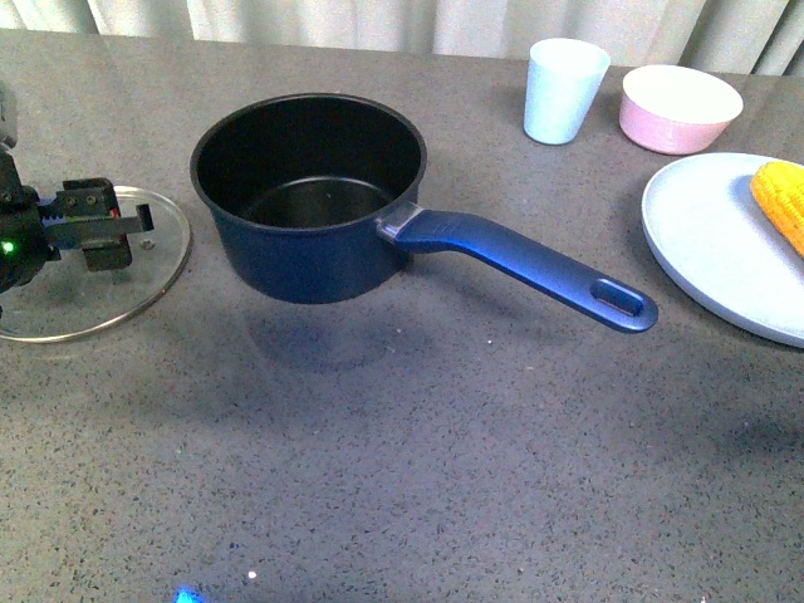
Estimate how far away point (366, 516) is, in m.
0.29
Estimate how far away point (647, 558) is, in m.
0.28
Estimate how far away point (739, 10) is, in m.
0.63
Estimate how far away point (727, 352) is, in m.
0.37
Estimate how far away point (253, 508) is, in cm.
28.9
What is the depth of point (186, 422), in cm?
32.1
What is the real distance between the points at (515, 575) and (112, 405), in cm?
27.6
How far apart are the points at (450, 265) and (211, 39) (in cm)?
51.9
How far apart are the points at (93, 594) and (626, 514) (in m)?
0.30
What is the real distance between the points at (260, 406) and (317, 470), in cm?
6.1
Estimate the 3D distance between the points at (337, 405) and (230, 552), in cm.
10.5
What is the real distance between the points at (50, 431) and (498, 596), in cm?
29.2
